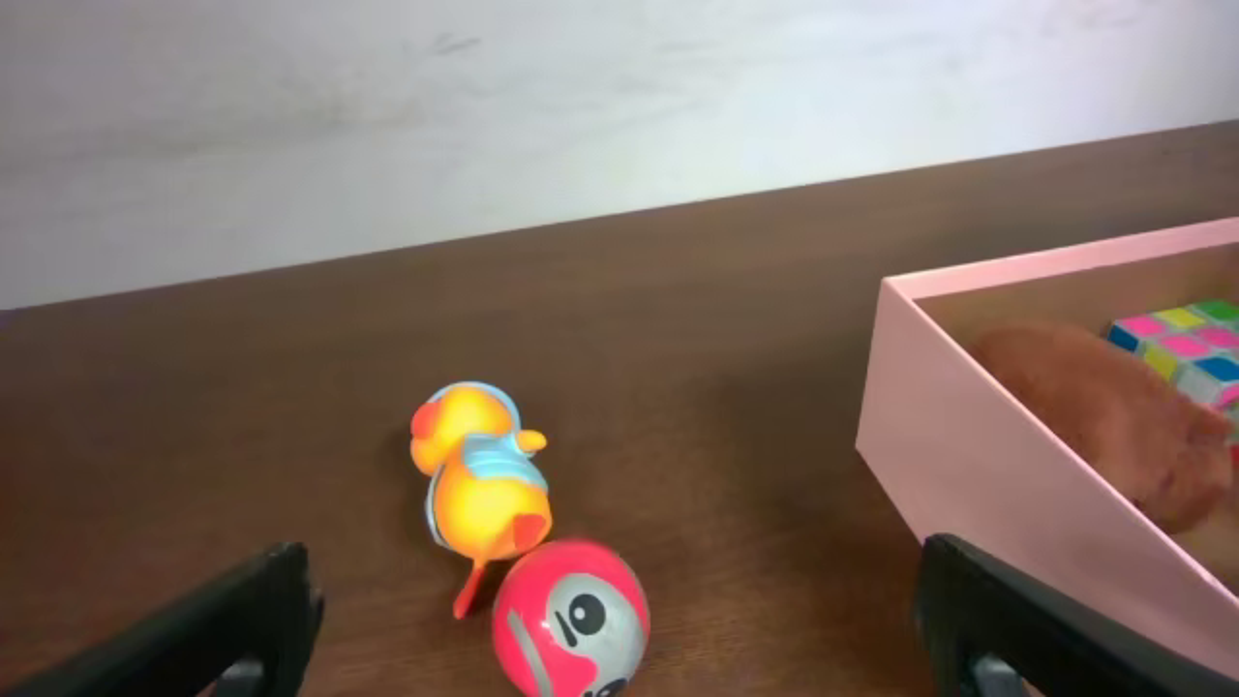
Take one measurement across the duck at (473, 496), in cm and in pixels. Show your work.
Physical size ≈ 5.4 cm
Opposite edges: (425, 508), (544, 479)
Apparent size = √((544 − 425)² + (508 − 479)²) = 122 px
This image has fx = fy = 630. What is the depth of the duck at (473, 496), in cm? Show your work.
Depth = focal length × physical size ÷ apparent size = 630 × 5.4 ÷ 122 = 27.9 cm
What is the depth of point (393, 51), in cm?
52.5
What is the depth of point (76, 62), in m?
0.494
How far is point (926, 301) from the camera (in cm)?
26.6
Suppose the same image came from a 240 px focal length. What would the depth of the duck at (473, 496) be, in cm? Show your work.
Depth = focal length × physical size ÷ apparent size = 240 × 5.4 ÷ 122 = 10.6 cm
